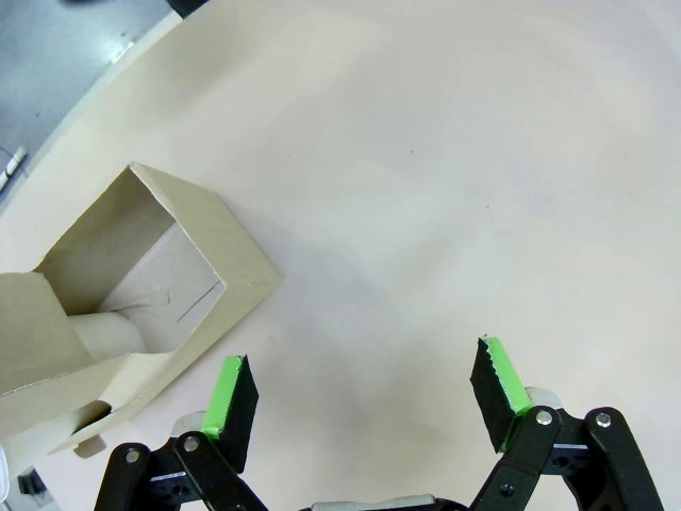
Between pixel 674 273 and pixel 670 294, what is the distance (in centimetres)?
1.6

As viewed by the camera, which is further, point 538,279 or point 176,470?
point 538,279

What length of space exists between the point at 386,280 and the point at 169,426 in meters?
0.198

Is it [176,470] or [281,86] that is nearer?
[176,470]

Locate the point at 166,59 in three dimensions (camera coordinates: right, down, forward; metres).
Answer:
(-0.148, -0.172, 0.275)

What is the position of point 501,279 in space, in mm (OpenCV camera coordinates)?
(101, 12, 228)

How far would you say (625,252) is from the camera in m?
0.214

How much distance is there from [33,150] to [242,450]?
197.6 cm

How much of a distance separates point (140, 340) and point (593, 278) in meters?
0.327

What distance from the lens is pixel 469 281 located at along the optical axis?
0.759ft

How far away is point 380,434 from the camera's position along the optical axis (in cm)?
23.5

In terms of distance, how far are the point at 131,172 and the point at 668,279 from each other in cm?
35.1

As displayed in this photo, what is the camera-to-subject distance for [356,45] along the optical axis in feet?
0.816

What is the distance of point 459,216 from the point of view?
9.21 inches

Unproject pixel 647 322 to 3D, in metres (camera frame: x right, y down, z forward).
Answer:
(0.217, 0.043, 0.209)

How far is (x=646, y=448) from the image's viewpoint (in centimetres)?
20.2

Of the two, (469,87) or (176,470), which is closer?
(176,470)

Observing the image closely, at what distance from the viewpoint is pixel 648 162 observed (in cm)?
21.2

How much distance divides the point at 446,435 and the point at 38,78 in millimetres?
2301

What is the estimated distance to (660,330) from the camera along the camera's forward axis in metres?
0.206

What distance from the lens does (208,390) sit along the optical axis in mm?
255
